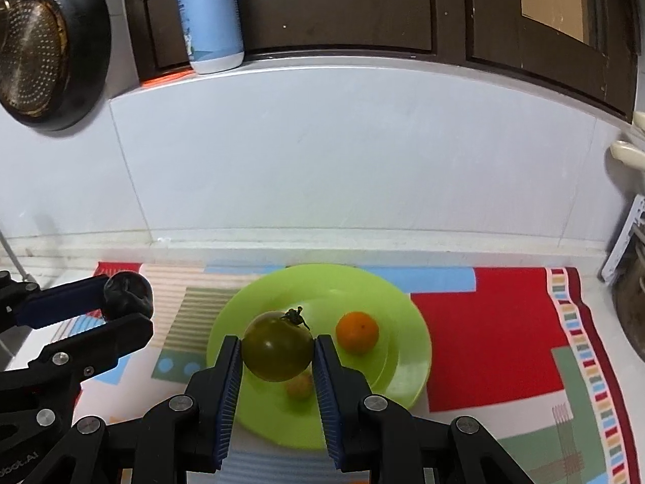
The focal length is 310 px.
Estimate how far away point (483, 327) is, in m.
0.291
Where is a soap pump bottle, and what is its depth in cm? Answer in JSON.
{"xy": [206, 36], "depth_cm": 24.3}
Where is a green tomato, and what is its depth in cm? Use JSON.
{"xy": [276, 347], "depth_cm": 11.1}
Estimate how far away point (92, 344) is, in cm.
10.6
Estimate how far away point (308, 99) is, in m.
0.271
